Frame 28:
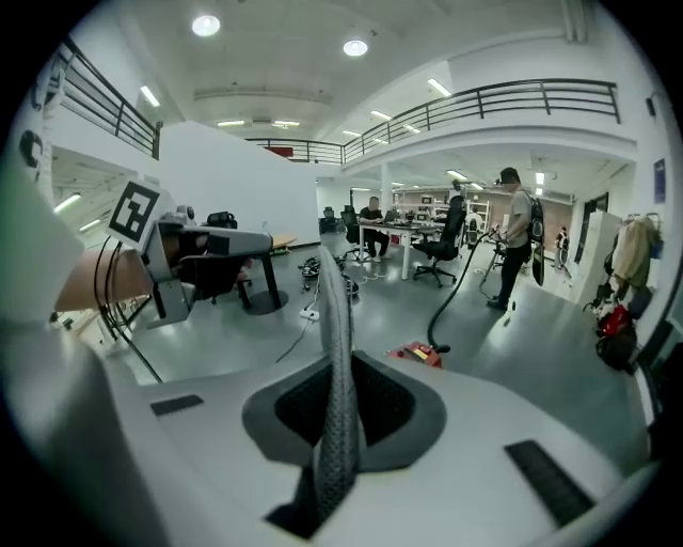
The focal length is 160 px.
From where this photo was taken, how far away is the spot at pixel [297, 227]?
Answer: 4.13 m
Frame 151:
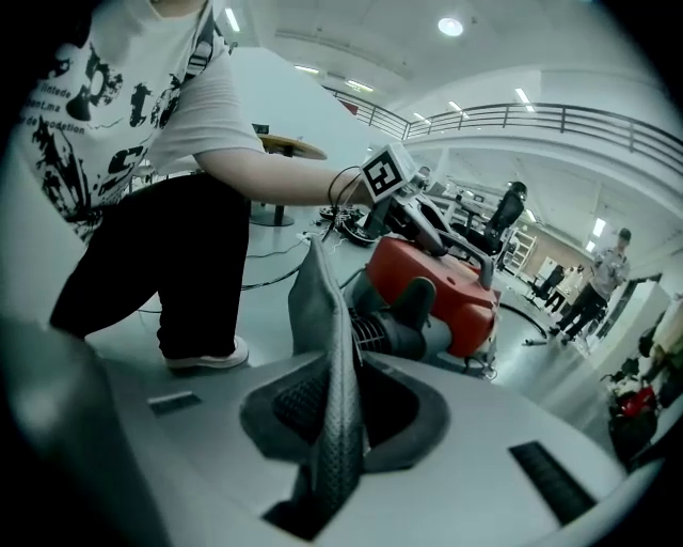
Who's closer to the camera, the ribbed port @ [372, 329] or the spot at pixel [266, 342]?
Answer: the ribbed port @ [372, 329]
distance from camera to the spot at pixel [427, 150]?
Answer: 3.93 m
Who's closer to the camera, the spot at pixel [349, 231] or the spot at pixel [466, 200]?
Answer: the spot at pixel [349, 231]
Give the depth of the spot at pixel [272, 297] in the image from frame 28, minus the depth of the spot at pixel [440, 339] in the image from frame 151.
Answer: 1.50 m
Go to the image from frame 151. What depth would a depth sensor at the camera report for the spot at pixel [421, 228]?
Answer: 0.23 m
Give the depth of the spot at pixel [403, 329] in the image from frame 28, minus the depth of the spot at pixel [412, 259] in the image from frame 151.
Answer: 1.15 m
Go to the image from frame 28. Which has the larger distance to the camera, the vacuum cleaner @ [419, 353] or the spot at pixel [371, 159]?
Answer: the spot at pixel [371, 159]
